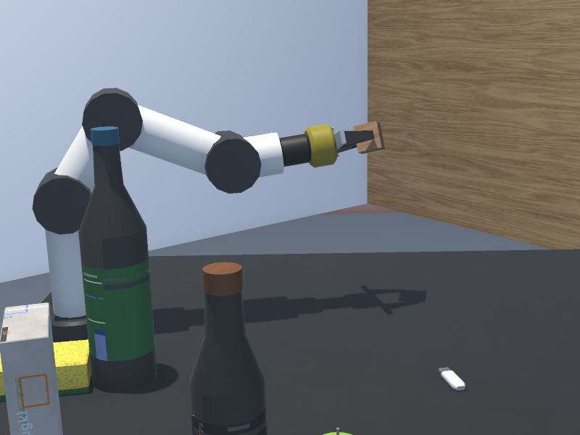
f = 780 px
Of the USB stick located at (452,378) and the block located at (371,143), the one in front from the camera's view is the USB stick.
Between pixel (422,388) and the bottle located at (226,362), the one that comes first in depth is the bottle located at (226,362).
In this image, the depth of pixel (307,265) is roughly 134.1 cm.
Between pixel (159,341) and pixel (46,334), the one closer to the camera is pixel (46,334).
